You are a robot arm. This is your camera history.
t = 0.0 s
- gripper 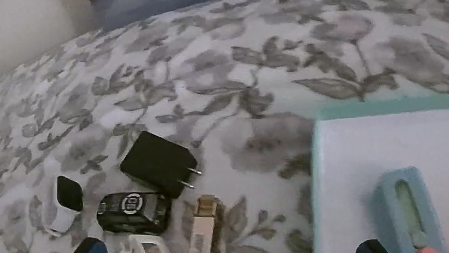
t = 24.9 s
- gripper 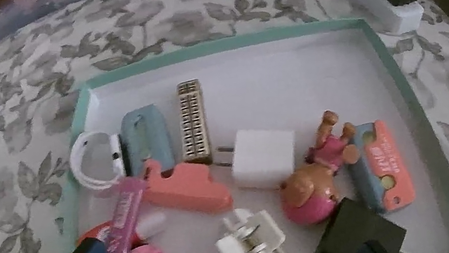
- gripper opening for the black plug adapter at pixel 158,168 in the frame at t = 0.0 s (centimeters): 4.0
